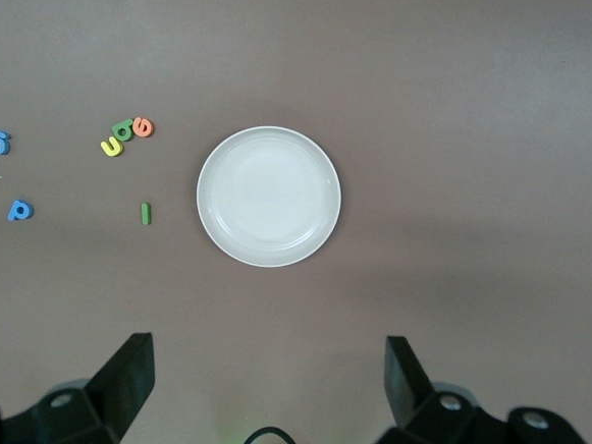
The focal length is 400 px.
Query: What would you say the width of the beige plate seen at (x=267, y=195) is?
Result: About 201mm.
